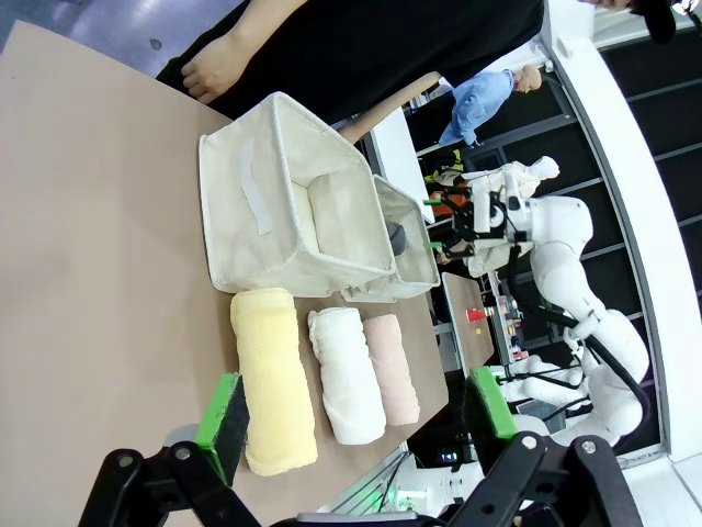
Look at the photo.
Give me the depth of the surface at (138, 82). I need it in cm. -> around 41.3 centimetres
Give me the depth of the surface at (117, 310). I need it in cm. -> around 33.1 centimetres
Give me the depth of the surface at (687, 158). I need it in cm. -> around 320.3 centimetres
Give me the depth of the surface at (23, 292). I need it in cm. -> around 24.6 centimetres
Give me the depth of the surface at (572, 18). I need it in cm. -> around 328.2 centimetres
